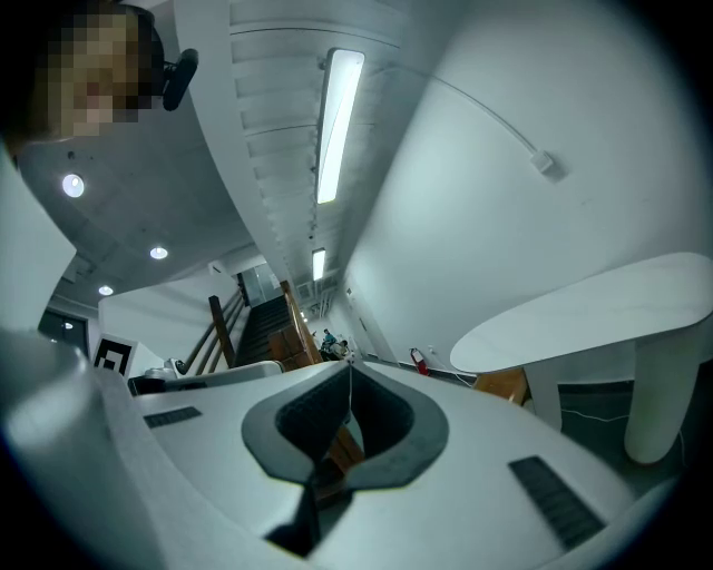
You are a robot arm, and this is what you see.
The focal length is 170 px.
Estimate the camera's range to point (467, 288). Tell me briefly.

The z-distance from the camera to point (467, 288) is 1123 mm.

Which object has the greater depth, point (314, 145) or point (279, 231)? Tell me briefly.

From the camera's viewpoint, the farther of point (314, 145) and point (279, 231) is point (279, 231).

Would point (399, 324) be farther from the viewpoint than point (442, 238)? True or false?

true

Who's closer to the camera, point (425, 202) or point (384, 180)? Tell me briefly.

Between point (384, 180) and point (425, 202), the nearer to the camera turns out to be point (425, 202).

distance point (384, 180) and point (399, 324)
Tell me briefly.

The actual distance between point (384, 180) and point (399, 324) is close to 1827 mm.

